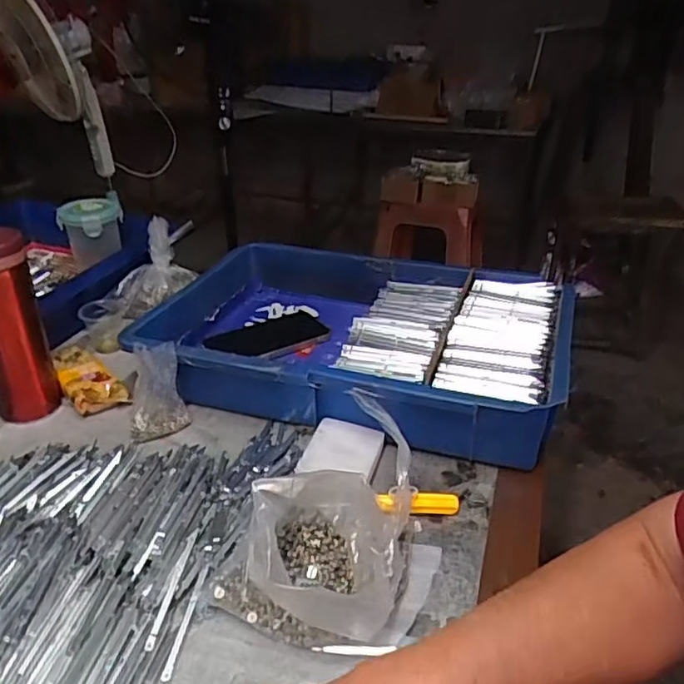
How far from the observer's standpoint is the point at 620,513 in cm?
126.7

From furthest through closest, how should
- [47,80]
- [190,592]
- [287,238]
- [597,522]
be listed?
[287,238] → [47,80] → [597,522] → [190,592]

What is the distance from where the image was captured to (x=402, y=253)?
1724mm

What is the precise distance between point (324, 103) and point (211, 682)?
163.0 centimetres

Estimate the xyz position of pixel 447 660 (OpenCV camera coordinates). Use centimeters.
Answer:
(5.1, 15.5, 29.5)

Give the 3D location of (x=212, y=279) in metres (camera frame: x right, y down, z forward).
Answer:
(-0.155, -0.075, 0.723)

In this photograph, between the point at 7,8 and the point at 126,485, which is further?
the point at 7,8

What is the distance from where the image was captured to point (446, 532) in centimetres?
47.2

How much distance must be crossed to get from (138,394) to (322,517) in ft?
0.752

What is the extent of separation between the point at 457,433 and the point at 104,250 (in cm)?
56.8

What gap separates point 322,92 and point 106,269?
1142 millimetres

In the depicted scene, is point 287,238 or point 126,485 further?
point 287,238

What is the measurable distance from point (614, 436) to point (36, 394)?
132.0cm

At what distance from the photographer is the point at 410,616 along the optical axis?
40.3cm

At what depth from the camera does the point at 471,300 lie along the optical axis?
64.4 centimetres

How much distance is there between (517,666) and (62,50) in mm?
1676

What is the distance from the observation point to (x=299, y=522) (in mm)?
465

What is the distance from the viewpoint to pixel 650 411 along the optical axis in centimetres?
158.8

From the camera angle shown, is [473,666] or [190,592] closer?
[473,666]

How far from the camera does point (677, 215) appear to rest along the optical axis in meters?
1.365

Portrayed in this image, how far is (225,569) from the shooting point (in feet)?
1.411

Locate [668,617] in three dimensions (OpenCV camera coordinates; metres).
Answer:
(0.164, 0.139, 0.303)

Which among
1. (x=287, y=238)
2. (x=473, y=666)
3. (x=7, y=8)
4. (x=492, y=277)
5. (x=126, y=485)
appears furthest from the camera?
(x=287, y=238)
